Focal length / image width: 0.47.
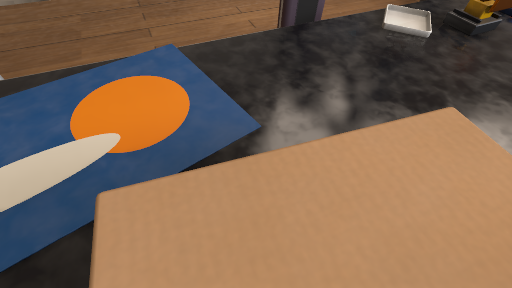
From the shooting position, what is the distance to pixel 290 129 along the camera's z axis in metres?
0.434

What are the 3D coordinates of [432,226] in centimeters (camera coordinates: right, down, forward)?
(13.0, 6.1, 18.4)

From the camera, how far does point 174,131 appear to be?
418 mm

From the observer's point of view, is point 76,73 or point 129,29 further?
point 129,29

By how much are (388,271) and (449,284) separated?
0.038 m

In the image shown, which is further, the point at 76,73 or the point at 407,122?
the point at 76,73

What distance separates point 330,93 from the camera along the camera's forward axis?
19.71 inches

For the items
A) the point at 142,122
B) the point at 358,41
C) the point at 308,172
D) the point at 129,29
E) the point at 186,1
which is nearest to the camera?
the point at 308,172

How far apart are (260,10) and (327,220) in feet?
8.729

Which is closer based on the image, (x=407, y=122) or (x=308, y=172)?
(x=308, y=172)

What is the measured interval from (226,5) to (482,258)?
9.191ft

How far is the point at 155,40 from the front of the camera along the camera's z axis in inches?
80.11

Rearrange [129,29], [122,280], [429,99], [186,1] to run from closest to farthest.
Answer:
[122,280]
[429,99]
[129,29]
[186,1]

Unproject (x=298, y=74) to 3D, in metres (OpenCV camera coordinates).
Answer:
(0.092, -0.150, 0.538)

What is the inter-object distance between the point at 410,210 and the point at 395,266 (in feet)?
0.156

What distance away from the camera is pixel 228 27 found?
2217 mm

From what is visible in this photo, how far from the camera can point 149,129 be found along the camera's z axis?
1.372 feet

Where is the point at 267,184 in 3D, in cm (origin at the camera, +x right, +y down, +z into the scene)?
(0.9, 3.3, 20.2)

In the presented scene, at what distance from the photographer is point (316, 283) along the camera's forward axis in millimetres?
157

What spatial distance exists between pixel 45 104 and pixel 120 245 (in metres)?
0.425

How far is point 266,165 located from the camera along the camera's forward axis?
0.214 m

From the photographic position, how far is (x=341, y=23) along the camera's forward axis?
2.298 feet

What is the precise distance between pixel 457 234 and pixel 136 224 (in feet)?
0.757
